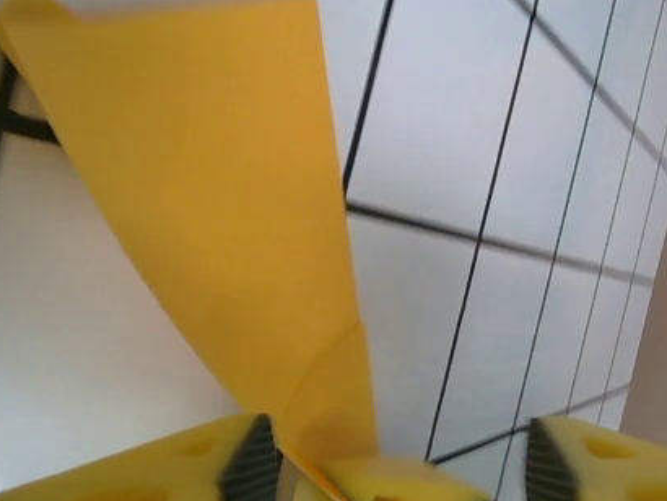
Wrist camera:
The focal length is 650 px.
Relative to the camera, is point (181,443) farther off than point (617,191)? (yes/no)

no

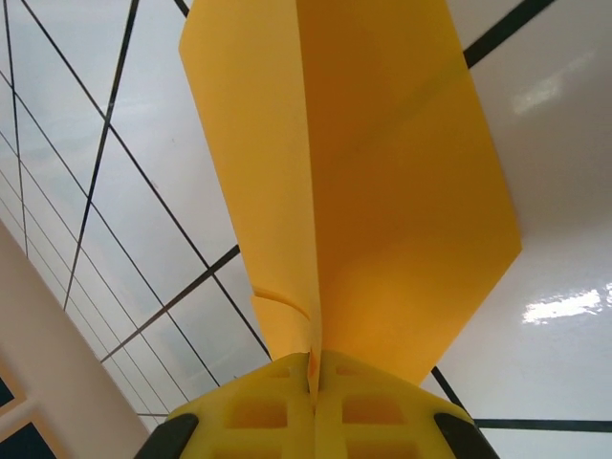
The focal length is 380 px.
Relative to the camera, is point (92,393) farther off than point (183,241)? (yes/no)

yes

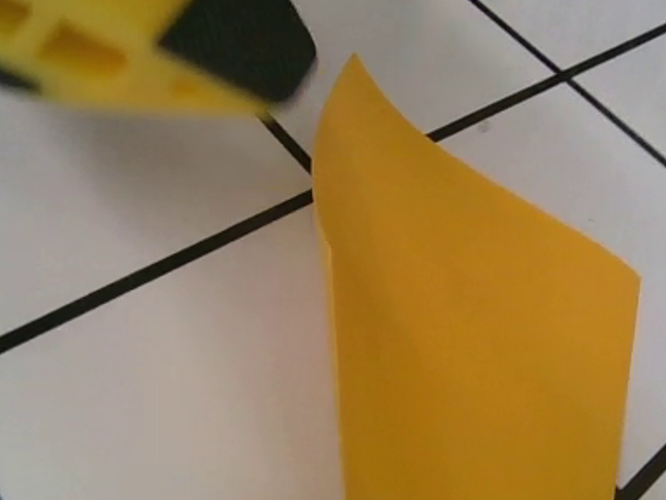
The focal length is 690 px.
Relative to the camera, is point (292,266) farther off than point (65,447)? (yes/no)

yes

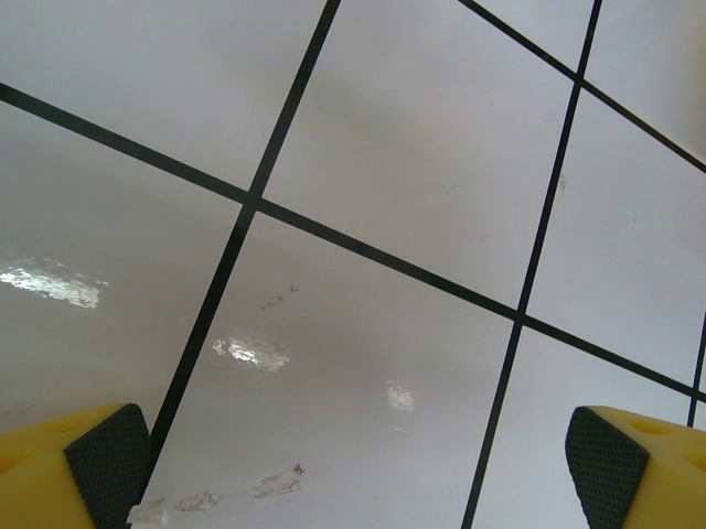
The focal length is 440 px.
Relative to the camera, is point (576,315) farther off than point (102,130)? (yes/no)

yes

